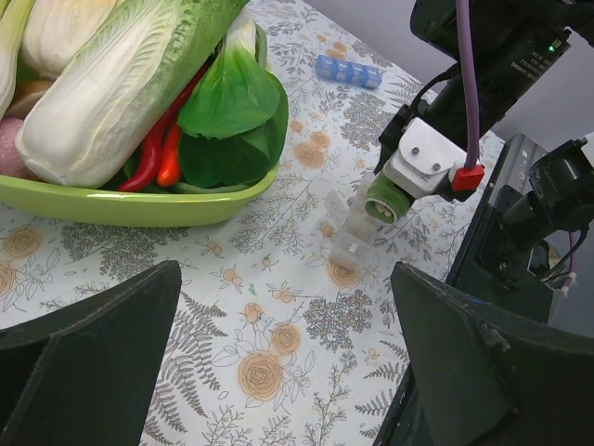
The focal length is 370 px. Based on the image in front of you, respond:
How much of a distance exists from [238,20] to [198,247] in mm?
257

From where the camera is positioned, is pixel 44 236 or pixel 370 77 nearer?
pixel 44 236

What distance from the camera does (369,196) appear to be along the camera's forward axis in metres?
0.384

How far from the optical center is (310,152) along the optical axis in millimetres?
495

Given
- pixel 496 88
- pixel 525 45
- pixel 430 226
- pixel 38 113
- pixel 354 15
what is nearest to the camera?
pixel 38 113

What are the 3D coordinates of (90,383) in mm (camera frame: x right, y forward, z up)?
(-46, 83, -36)

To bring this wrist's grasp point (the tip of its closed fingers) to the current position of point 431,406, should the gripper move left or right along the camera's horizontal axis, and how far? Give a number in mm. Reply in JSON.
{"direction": "right", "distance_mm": 45}

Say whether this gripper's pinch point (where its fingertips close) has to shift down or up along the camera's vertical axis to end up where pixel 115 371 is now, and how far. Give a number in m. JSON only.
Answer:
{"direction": "down", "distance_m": 0.020}

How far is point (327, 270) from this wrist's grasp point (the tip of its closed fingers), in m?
0.254

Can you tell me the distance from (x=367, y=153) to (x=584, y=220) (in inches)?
10.93

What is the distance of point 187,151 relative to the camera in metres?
0.327

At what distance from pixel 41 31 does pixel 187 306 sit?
286 mm

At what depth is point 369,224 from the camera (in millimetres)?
417

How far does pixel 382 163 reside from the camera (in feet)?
1.327

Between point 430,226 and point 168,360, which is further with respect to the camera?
point 430,226

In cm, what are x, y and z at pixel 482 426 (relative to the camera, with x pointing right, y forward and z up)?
(4.3, 8.1, -4.5)

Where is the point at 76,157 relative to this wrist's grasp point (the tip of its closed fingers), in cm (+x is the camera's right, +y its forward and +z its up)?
(-14.9, 10.6, 6.7)

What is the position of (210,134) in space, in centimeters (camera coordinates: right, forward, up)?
(-6.5, 29.9, 7.6)

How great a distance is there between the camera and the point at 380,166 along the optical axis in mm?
409

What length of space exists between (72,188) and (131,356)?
211mm

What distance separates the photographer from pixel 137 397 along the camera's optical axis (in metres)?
0.109

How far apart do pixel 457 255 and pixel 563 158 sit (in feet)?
0.548

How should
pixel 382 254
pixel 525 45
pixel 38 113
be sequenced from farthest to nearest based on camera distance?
pixel 382 254, pixel 525 45, pixel 38 113

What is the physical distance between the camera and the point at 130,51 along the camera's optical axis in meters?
0.279

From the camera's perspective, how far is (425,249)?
0.462 meters

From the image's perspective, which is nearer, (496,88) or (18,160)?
(18,160)

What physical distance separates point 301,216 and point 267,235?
53mm
